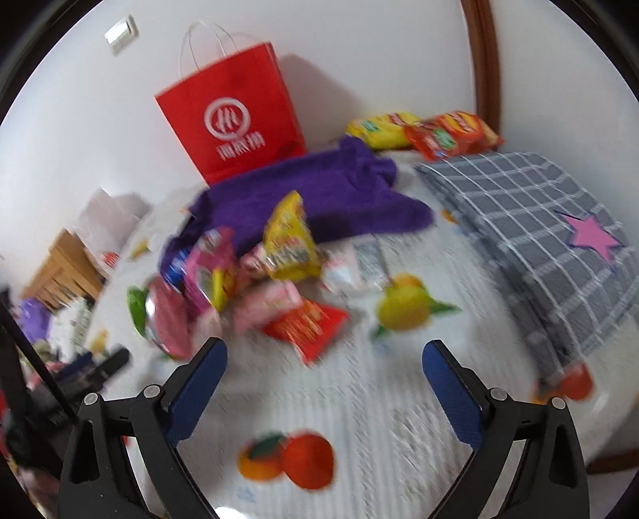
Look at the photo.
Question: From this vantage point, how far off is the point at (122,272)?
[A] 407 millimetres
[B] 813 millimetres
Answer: A

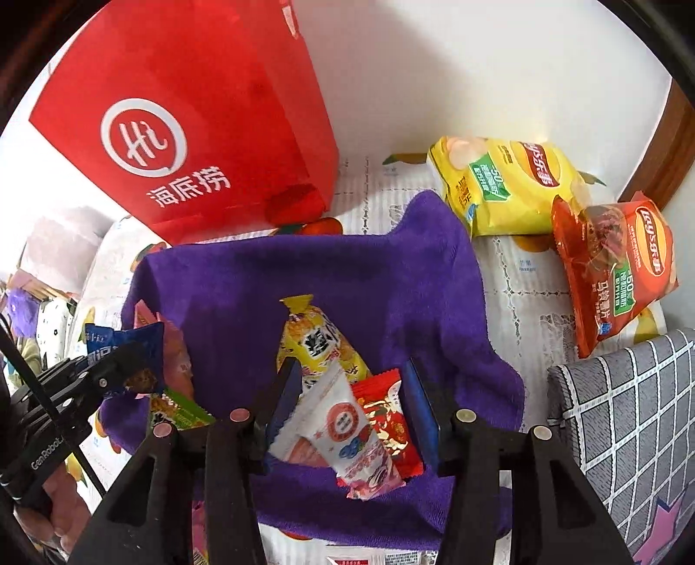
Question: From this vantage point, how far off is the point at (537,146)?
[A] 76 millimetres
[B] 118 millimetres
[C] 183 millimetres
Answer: C

